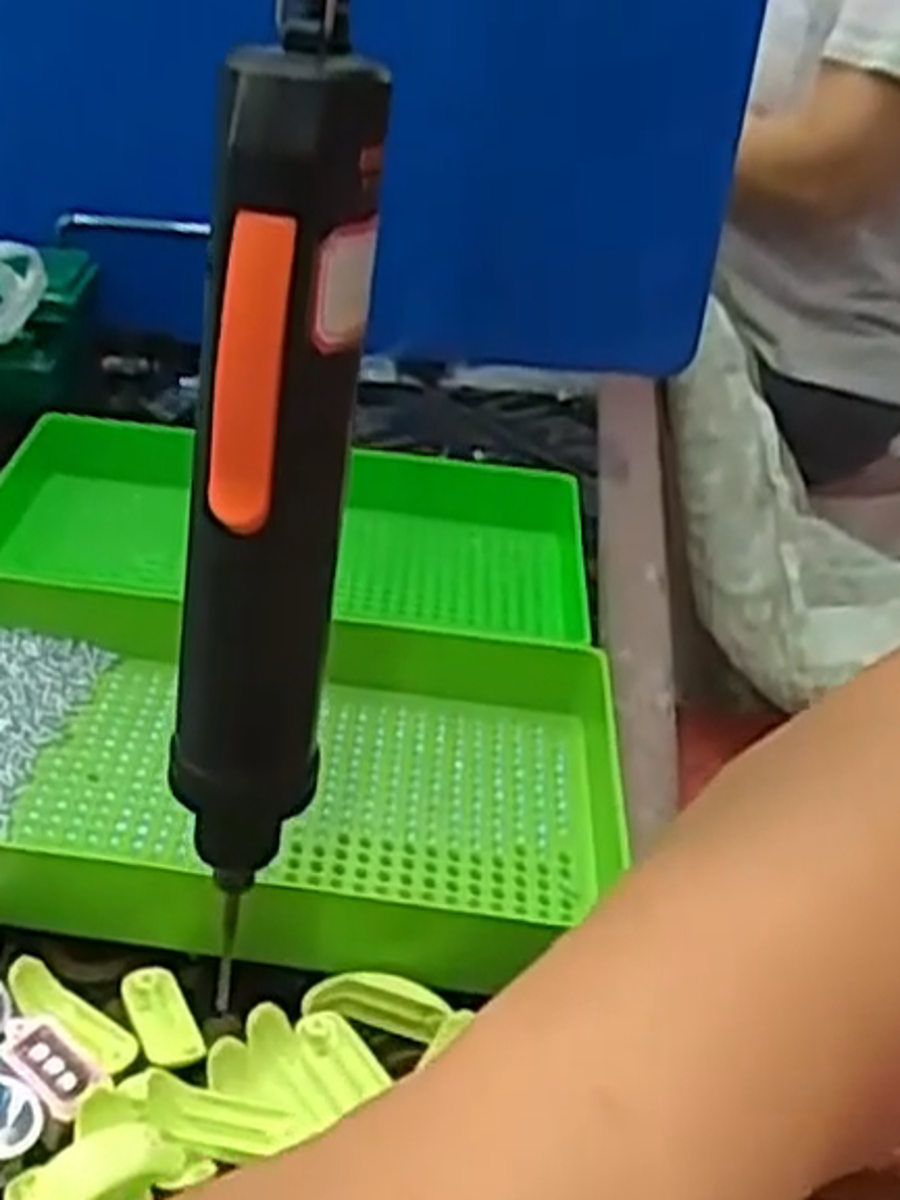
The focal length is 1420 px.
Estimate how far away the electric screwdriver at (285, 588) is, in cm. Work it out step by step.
Edge pixels: (309, 53), (225, 1004)
Actual size across the line of sight ≈ 20.2 cm
Size in the image = √((309 − 225)² + (1004 − 53)²) = 955 px
Depth = focal length × actual size ÷ size in the image = 1420 × 20.2 ÷ 955 = 30.0 cm
